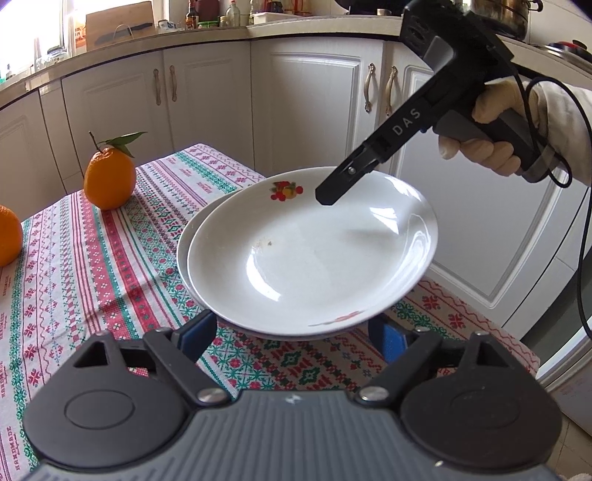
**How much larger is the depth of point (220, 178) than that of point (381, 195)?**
around 17.2 centimetres

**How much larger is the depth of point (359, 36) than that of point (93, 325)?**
around 39.2 centimetres

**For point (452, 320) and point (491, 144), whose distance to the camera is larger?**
point (452, 320)

